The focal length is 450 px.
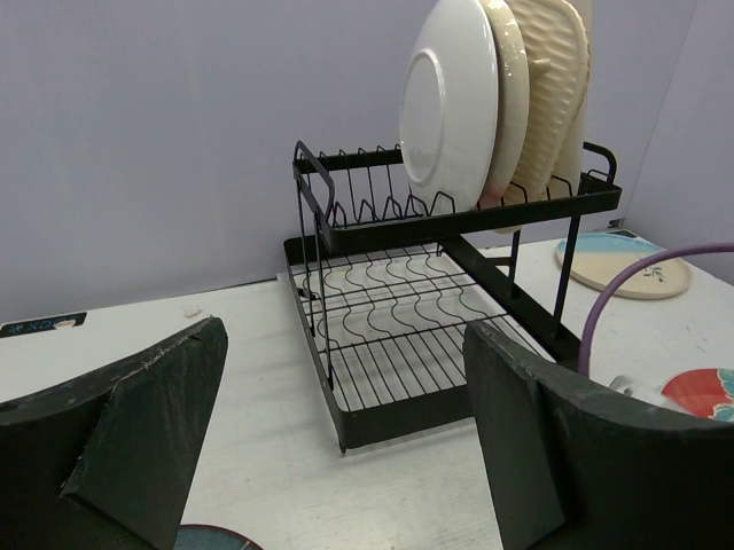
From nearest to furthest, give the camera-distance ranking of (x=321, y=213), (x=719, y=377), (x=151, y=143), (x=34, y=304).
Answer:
1. (x=321, y=213)
2. (x=719, y=377)
3. (x=151, y=143)
4. (x=34, y=304)

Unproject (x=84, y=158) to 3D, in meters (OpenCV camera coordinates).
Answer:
(-0.368, -0.162, 0.598)

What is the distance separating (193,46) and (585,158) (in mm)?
697

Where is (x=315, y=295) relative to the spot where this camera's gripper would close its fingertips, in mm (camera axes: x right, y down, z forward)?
(-59, 7, 540)

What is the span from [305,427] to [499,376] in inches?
16.12

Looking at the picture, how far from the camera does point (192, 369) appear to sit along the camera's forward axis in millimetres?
121

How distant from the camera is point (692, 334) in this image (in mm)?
612

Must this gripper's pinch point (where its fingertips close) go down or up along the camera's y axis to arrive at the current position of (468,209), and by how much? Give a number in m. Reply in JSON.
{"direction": "up", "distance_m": 0.073}

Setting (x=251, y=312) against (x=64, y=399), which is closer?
(x=64, y=399)

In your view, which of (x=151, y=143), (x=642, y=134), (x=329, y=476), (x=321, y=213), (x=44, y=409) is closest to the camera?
(x=44, y=409)

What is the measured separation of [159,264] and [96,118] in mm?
225

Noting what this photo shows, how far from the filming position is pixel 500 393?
0.109 metres

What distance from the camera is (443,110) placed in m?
0.354

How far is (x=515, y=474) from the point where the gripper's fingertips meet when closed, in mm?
70

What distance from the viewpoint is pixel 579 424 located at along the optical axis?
0.229ft

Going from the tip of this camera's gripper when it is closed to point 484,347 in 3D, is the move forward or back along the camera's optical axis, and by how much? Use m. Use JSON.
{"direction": "back", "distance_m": 0.027}

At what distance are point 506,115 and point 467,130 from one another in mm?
30

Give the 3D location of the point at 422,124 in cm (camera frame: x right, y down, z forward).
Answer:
(5.7, -13.7, 39.6)

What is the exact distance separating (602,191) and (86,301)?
716 mm

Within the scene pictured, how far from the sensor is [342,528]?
0.390 meters

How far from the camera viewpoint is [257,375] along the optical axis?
554 mm

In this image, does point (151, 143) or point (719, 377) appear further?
point (151, 143)

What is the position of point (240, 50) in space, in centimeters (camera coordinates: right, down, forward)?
(-15.7, -30.4, 59.5)

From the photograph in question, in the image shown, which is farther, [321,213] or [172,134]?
[172,134]

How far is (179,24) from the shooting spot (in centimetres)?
56.0

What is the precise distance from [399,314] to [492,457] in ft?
1.739

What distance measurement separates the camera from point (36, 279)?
0.655 m
